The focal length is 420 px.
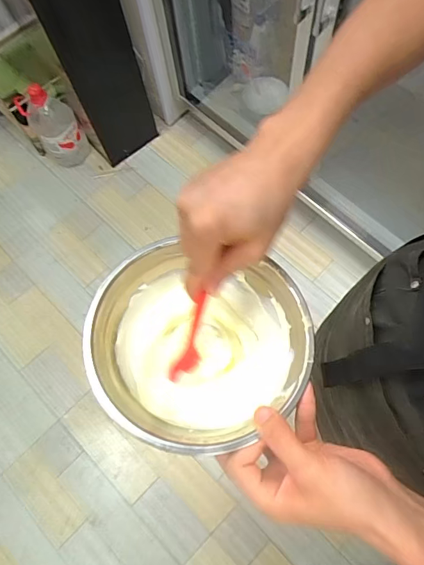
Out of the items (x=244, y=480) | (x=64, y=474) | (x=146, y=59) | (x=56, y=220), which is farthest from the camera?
(x=56, y=220)

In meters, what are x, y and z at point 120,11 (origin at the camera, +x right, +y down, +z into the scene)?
(-0.274, -0.811, 1.251)

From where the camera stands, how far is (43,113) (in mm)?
1517

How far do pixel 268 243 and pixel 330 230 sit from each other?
3.694 ft

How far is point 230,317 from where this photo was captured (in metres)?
0.425

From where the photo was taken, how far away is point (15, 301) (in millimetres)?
1513

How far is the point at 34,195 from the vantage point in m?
1.640

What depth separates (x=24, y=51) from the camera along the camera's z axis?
1.591 m

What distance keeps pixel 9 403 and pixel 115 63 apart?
3.880ft

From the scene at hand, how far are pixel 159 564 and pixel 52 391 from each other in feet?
2.026

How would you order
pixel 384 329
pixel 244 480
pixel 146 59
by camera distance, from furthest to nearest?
pixel 146 59 → pixel 384 329 → pixel 244 480

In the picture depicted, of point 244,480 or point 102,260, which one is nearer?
point 244,480

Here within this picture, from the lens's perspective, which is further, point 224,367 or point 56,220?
point 56,220

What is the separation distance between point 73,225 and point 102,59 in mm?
585

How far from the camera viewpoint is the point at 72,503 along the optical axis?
1.262 meters

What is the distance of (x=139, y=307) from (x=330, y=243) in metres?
1.109

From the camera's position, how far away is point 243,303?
429mm

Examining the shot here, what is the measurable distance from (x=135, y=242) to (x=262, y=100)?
688 millimetres

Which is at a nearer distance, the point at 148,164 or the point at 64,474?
the point at 64,474

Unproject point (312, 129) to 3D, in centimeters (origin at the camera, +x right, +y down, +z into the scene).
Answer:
(7.1, -10.9, 29.5)

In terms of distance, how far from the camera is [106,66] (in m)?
1.385

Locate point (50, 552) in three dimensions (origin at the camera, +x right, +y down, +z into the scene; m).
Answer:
(-0.470, 0.788, 1.218)

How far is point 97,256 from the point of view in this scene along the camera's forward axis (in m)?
1.533
